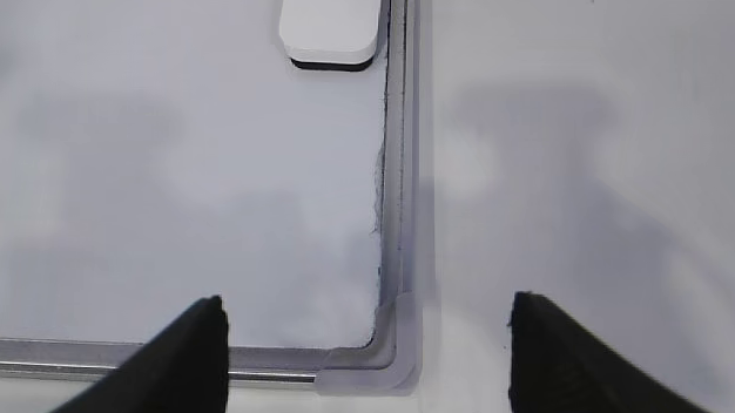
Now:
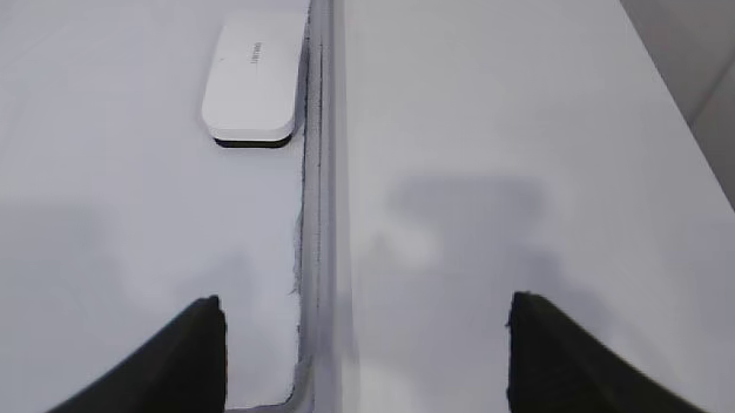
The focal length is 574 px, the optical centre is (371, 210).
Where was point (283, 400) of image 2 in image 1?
[364, 344]
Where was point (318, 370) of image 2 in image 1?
[400, 316]
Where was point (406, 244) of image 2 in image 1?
[495, 184]
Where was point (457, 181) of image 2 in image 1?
[555, 113]
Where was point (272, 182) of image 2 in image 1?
[352, 110]
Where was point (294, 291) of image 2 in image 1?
[374, 231]
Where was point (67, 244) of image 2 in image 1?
[145, 170]
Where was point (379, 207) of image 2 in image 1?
[467, 140]
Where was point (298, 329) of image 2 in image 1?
[379, 271]
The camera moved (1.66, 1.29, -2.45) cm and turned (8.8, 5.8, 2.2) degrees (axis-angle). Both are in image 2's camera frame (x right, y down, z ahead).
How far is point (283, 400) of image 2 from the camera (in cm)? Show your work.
Match in image 1: (364, 344)
Lens distortion: small
Without the rotation = (364, 344) rotated by (-8.8, -5.8, -2.2) degrees = (311, 444)
Parallax in y = 444 - 400 = 44 px
Pixels from centre = 444 - 210 = 234 px
Depth = (focal length × move down - pixels from centre × move ahead) / parallax = (574 × 1.29 - 234 × (-2.45)) / 44 = (740.46 - (-573.3)) / 44 = 1313.76 / 44 = 29.9 cm
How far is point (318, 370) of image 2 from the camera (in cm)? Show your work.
Match in image 1: (400, 316)
Lens distortion: small
Without the rotation = (400, 316) rotated by (-8.8, -5.8, -2.2) degrees = (348, 410)
Parallax in y = 410 - 370 = 40 px
Pixels from centre = 410 - 210 = 200 px
Depth = (focal length × move down - pixels from centre × move ahead) / parallax = (574 × 1.29 - 200 × (-2.45)) / 40 = (740.46 - (-490)) / 40 = 1230.46 / 40 = 30.8 cm
